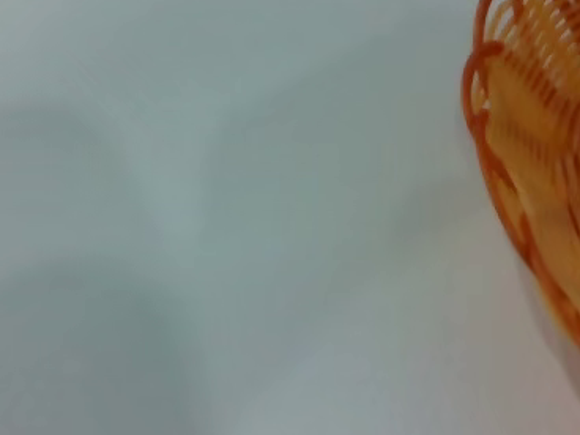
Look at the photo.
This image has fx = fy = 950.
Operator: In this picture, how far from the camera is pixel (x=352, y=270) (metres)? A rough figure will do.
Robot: roughly 0.29 m
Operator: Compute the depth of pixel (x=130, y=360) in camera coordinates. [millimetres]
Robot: roughly 274 mm
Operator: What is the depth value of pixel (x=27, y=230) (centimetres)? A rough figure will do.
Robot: roughly 30 cm
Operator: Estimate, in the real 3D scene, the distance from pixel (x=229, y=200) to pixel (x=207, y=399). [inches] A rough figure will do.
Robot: roughly 3 in
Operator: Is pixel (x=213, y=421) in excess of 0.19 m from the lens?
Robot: yes
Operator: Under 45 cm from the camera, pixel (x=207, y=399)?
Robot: yes
